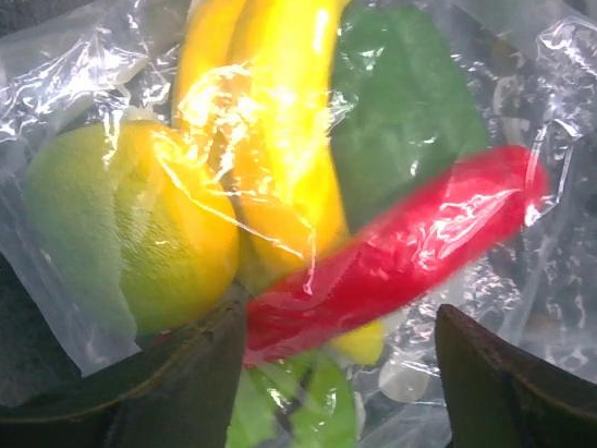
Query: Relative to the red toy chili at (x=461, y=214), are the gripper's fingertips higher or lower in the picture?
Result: lower
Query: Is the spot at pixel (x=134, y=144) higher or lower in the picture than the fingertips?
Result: higher
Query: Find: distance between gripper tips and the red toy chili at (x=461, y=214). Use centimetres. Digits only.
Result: 4.8
